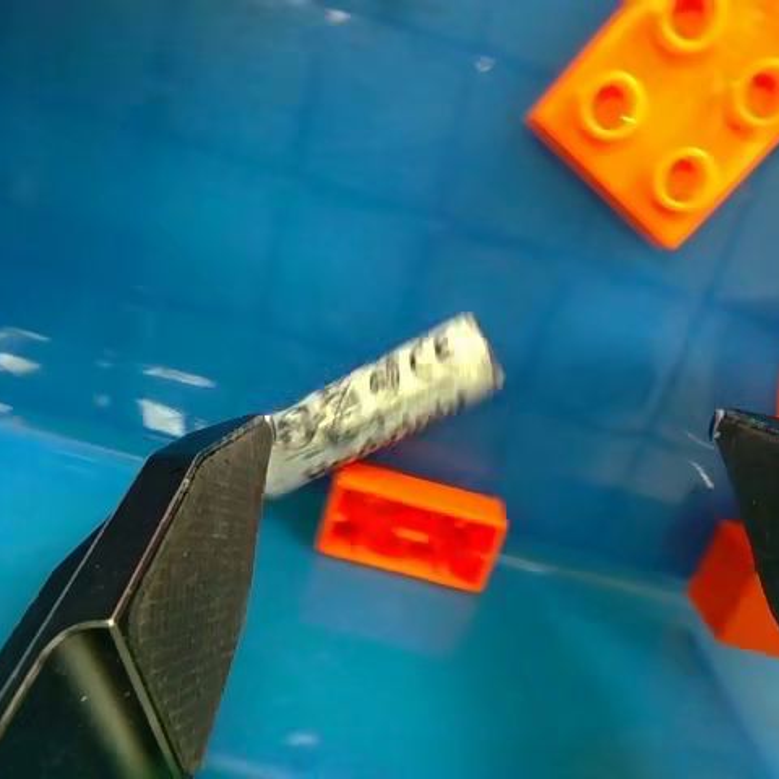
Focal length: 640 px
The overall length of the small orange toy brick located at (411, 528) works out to 3.4 centimetres.
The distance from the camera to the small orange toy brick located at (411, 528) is 12.4 centimetres.
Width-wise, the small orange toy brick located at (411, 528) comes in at 1.9 centimetres.
